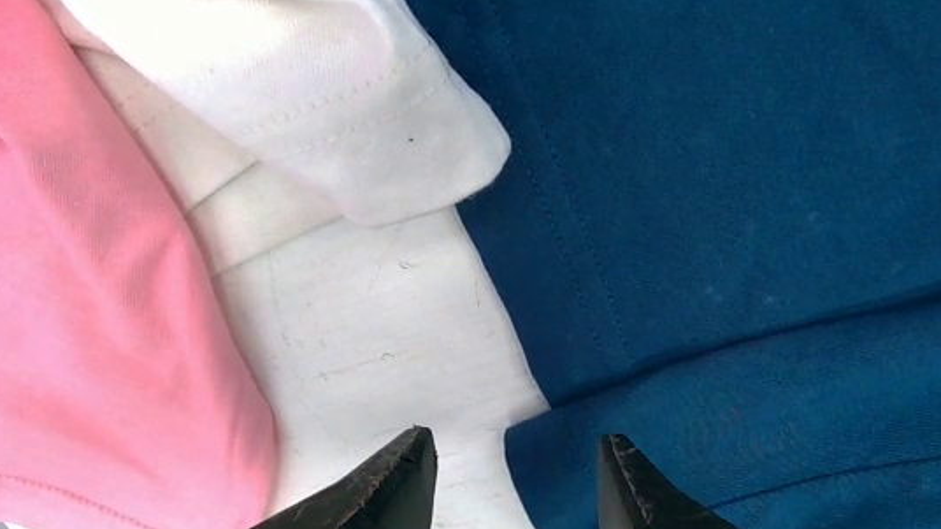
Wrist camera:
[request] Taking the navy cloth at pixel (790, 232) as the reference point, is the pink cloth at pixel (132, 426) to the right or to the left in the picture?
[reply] Left
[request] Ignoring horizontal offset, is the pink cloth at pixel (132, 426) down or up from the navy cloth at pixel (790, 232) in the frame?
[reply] Down
